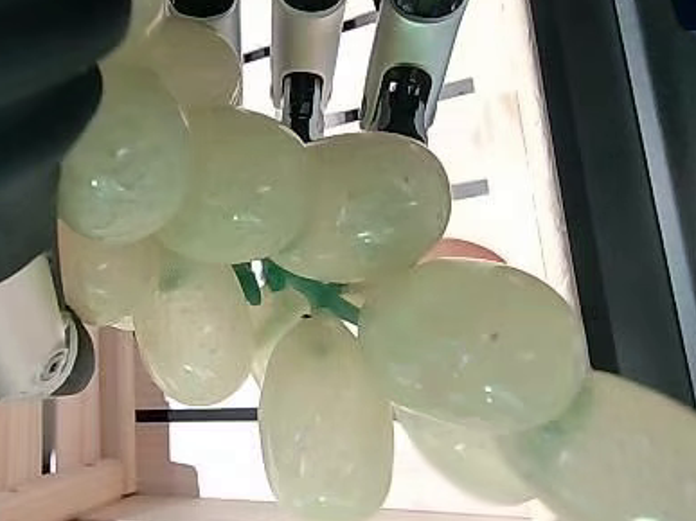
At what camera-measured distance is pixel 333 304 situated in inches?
4.12

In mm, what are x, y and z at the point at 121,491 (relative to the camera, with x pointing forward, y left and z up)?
(434, 181, -186)

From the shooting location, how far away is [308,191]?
0.09 metres

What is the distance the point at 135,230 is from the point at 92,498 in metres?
0.40

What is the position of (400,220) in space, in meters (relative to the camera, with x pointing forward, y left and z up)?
(0.096, -0.008, 0.007)

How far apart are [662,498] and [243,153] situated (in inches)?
3.37

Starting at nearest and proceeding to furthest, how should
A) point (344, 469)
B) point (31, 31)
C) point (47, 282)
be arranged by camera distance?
point (31, 31), point (47, 282), point (344, 469)

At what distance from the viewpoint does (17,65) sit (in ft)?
0.16

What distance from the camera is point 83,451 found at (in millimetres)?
422

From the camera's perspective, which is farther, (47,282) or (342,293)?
(342,293)

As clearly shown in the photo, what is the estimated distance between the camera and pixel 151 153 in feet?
0.25

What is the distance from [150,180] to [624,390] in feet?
0.28

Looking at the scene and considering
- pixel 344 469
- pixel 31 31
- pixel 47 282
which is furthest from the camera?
pixel 344 469

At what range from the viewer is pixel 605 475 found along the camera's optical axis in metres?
0.09

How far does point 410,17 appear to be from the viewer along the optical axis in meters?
0.13

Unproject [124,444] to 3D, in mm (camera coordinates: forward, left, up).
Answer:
(462, 190, -158)

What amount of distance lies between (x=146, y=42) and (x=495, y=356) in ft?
0.30

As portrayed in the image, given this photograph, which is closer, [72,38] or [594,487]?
[72,38]

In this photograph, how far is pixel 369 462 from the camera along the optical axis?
103 mm

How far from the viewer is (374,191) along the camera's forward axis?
95 millimetres

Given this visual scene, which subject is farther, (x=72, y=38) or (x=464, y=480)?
(x=464, y=480)

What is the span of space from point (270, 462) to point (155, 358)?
3.2 cm
